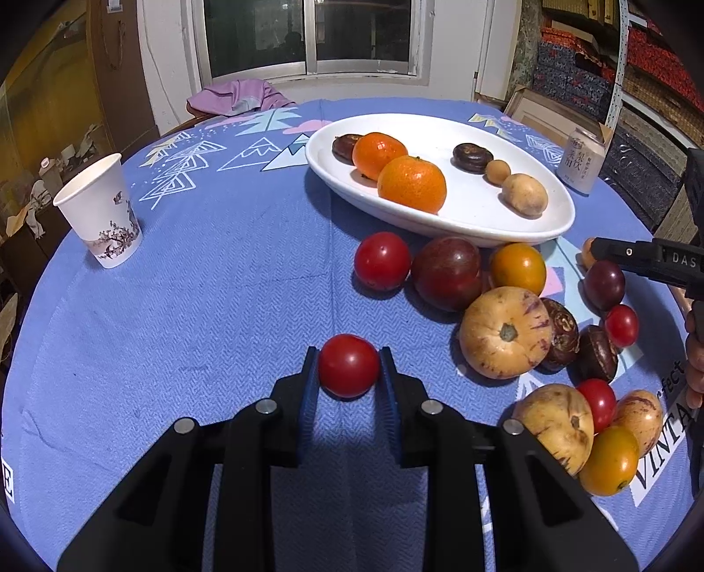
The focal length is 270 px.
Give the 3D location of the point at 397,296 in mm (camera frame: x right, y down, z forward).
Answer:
(29, 4, 153)

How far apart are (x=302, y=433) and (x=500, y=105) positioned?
1.754 metres

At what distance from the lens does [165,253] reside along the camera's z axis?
0.590 ft

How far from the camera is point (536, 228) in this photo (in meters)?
0.182

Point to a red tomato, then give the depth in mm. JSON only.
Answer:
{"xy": [348, 365], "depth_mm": 106}

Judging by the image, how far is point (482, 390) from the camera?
0.116 meters

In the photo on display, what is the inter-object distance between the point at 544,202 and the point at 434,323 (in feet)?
0.520

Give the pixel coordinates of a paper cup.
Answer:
[101,210]

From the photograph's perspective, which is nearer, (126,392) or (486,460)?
(486,460)

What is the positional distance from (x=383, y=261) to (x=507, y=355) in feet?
0.251

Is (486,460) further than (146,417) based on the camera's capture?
No

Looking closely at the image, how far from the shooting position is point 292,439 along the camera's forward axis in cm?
6.6

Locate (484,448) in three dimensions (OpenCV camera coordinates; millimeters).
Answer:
(40, 46, 62)

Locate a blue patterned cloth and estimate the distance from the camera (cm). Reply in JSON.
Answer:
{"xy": [198, 307], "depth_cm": 14.7}

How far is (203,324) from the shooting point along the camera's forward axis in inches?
5.50

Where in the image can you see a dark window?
[264, 35]

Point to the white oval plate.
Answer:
(483,220)

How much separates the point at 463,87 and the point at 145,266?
1612 mm

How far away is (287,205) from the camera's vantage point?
0.691 feet

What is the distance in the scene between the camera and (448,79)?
3.387 feet

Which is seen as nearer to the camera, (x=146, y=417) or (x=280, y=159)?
(x=146, y=417)

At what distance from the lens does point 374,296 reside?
0.500 feet
